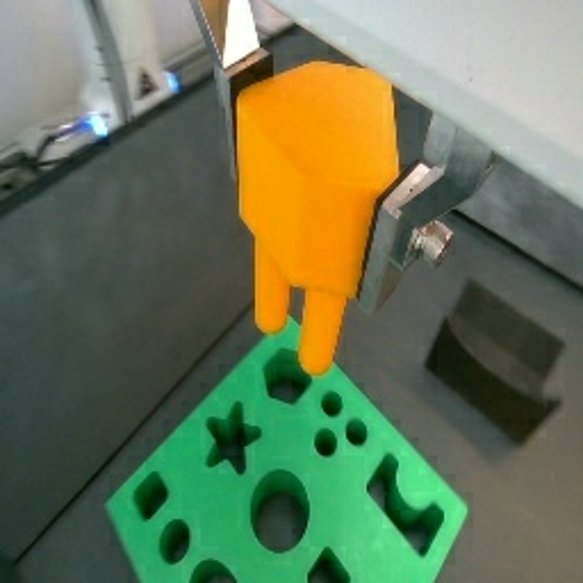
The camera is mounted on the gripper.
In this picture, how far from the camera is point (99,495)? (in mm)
366
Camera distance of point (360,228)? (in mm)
123
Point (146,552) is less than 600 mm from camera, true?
yep
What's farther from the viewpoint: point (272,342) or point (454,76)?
point (272,342)
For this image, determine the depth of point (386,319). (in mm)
473
